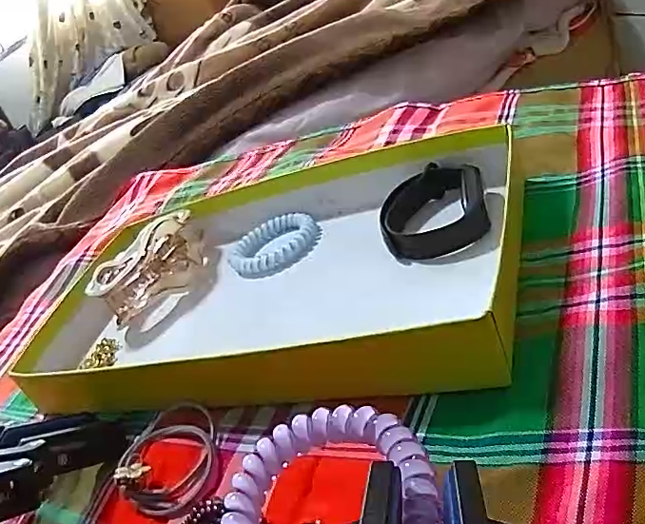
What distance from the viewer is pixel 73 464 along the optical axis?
23.1 centimetres

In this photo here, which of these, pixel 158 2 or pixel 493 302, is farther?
pixel 158 2

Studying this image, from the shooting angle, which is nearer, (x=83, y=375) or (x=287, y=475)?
(x=287, y=475)

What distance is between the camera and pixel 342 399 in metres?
0.22

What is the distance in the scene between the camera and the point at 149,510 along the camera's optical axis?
215 mm

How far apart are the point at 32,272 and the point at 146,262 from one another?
379 millimetres

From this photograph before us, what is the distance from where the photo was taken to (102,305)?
38.1cm

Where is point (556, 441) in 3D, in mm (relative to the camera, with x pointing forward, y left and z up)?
(166, -72, -56)

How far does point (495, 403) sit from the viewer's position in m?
0.19

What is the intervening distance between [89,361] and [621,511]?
0.30 m

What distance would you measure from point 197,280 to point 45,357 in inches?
4.29

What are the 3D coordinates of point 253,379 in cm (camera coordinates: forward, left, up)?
(22.8, 2.8, -4.6)

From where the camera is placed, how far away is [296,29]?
1.13 metres

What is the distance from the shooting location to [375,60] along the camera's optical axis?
689 millimetres

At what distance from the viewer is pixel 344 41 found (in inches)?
28.79

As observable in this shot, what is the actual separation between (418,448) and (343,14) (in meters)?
1.14

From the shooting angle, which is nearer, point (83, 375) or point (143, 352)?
point (83, 375)

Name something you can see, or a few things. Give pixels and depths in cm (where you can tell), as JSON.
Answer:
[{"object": "purple coil tie", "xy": [316, 456]}, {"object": "tray", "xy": [268, 374], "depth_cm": 22.2}]
